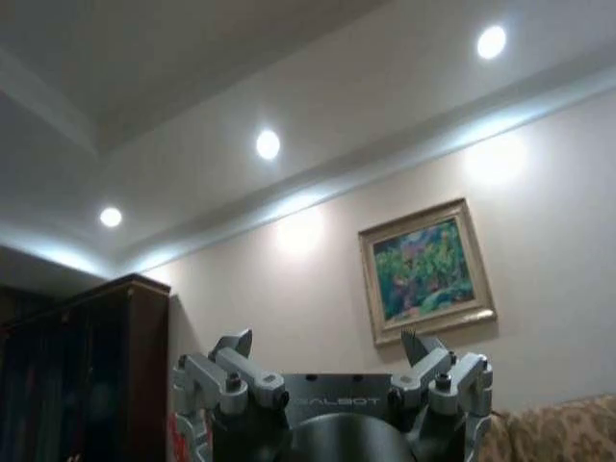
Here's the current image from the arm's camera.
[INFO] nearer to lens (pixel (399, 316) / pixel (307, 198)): Pixel (399, 316)
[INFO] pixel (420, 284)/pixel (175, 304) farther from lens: Pixel (175, 304)
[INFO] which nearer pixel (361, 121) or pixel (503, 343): Pixel (503, 343)
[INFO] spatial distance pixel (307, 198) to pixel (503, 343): 1.63 m
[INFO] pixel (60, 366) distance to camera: 2.61 m
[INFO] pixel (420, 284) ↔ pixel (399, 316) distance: 0.22 m
